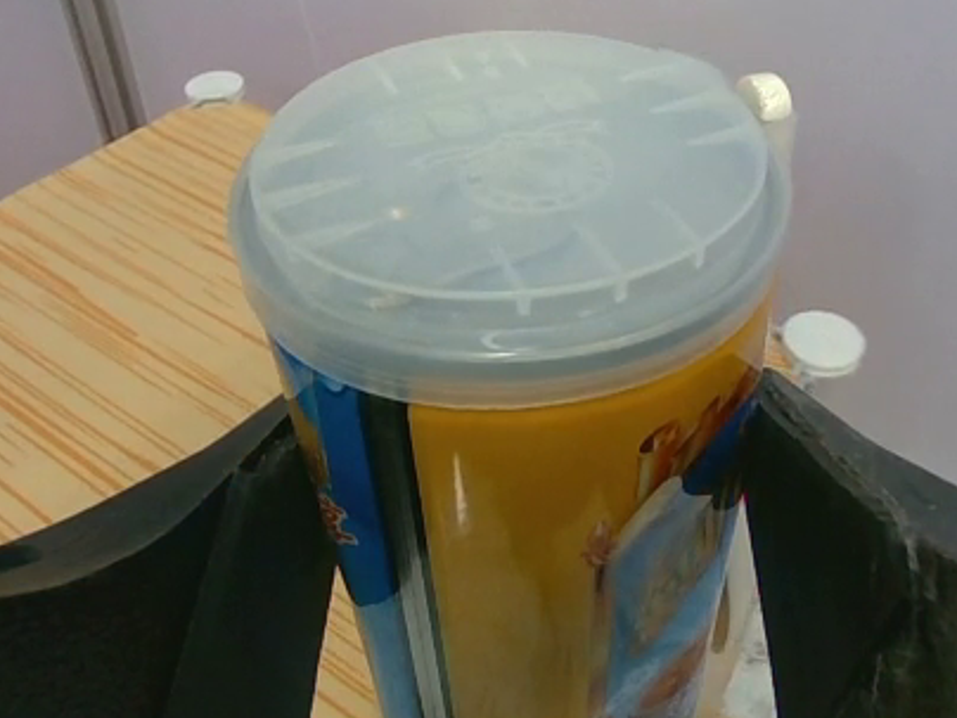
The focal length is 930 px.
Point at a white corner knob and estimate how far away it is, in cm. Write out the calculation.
Location: (825, 344)
Edges: (782, 344), (865, 344)
Size in the image = 865 − 782 = 83 px
Actual size ≈ 3.7 cm
Distance from the camera = focal length × actual size ÷ size in the image = 930 × 3.7 ÷ 83 = 41.5 cm
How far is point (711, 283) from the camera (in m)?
0.099
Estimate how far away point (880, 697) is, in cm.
8.2
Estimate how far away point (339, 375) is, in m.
0.095
